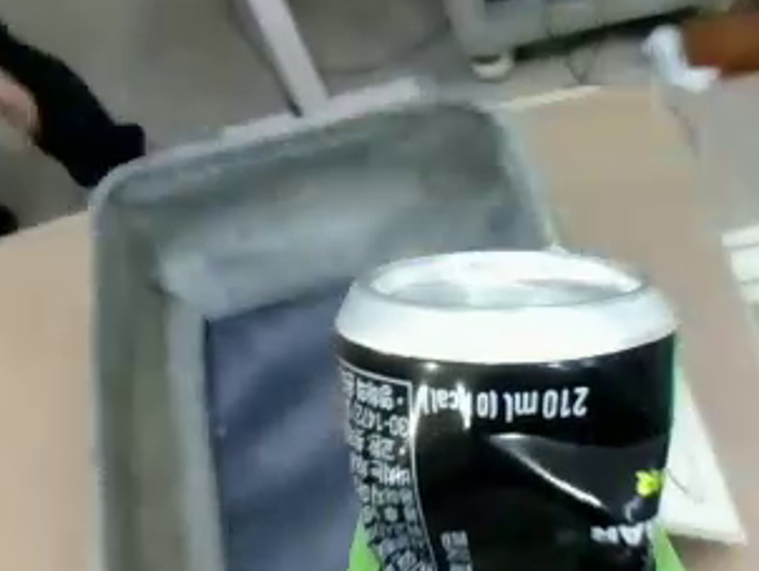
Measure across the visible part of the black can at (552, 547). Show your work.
Physical span ≈ 3.7 cm
Edges: (381, 563), (649, 539)
Span in pixels = √((649 − 381)² + (563 − 539)²) = 269 px
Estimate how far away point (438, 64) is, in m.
1.699
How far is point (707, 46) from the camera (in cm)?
159.0
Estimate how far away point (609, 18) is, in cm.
162.3
